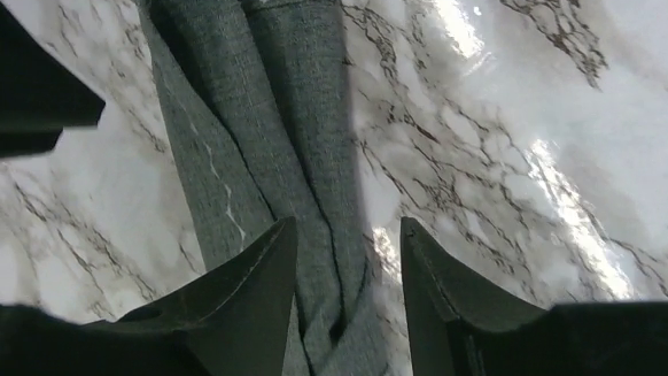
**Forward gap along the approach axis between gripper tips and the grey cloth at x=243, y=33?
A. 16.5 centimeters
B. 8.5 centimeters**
B.

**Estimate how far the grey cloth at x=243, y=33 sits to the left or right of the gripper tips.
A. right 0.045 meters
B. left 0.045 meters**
B.

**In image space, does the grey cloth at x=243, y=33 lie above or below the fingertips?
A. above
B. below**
A.

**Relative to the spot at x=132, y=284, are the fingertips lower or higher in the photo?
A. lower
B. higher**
B.

